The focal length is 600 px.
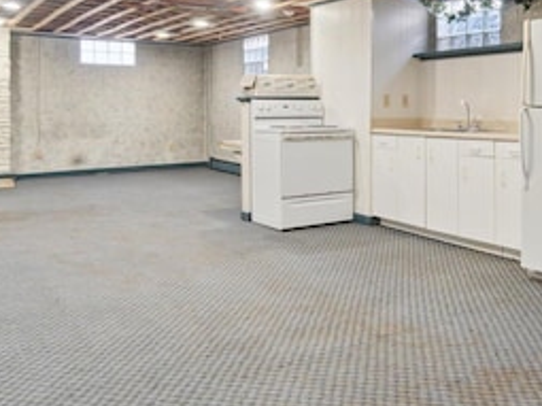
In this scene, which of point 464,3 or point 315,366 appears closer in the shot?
point 315,366

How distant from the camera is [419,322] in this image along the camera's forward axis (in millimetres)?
3365

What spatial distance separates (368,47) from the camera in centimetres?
592

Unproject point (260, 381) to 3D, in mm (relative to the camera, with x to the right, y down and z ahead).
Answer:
(-14, 750, 2794)

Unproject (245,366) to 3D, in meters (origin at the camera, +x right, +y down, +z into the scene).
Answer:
(-0.08, 0.72, 2.96)

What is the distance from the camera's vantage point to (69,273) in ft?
15.8

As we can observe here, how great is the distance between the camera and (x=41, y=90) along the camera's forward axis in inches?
425

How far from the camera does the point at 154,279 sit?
14.8 ft

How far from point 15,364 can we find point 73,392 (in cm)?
49

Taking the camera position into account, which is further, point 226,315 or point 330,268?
point 330,268

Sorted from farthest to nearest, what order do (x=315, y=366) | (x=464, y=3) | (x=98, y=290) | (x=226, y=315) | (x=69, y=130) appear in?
(x=69, y=130), (x=464, y=3), (x=98, y=290), (x=226, y=315), (x=315, y=366)

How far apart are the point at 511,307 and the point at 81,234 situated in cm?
412

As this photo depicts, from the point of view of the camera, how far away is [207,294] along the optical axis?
409 cm

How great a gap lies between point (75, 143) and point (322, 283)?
801 centimetres

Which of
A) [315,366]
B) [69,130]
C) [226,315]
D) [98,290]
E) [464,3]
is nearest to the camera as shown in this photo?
[315,366]

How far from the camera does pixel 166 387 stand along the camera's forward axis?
2815mm

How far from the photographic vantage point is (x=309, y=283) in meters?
4.19

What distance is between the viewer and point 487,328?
321 centimetres

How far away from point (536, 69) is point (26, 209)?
20.2 feet

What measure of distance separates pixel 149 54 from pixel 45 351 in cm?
900

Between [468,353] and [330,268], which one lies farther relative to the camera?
[330,268]

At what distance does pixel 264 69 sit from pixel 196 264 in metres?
6.03

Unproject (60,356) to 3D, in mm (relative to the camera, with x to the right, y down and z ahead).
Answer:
(-946, 693, 3254)
